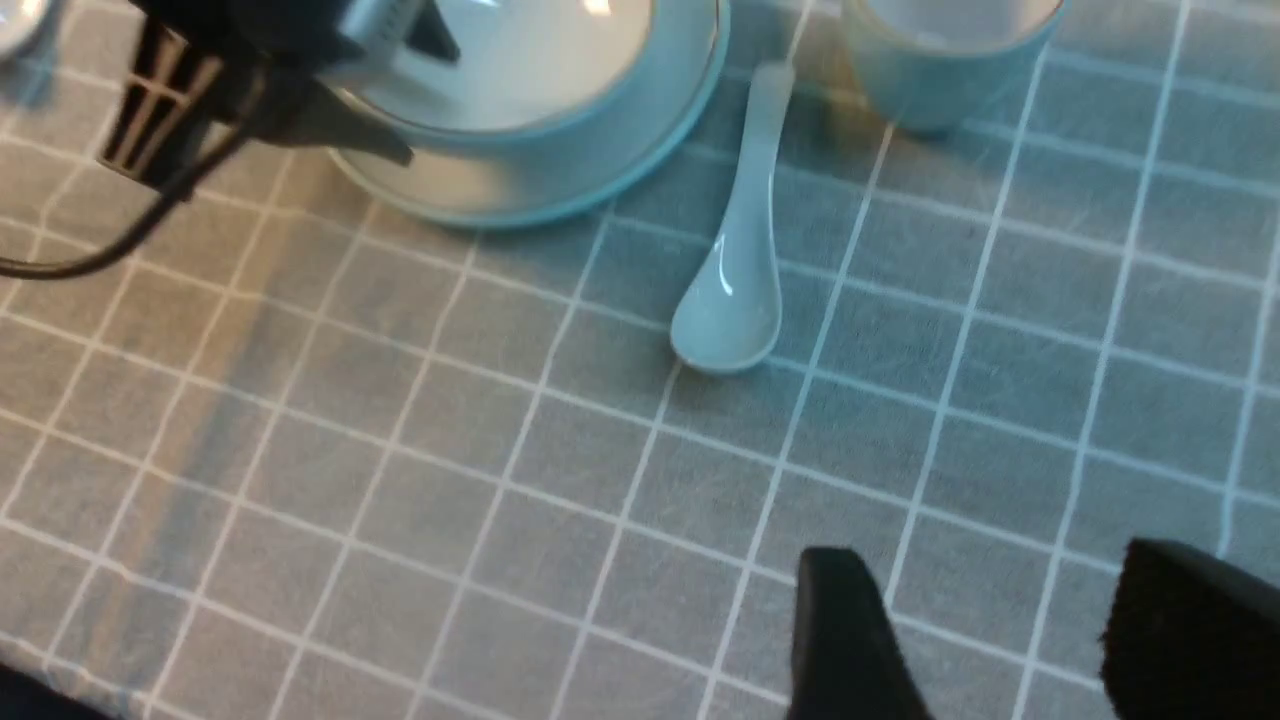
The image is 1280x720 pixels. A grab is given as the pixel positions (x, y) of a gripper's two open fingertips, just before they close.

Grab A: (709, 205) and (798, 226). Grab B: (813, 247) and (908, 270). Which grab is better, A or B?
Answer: A

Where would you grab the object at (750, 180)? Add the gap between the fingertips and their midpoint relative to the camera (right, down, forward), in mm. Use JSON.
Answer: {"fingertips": [[699, 215], [806, 240]], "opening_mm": 44, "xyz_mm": [37, -59, 357]}

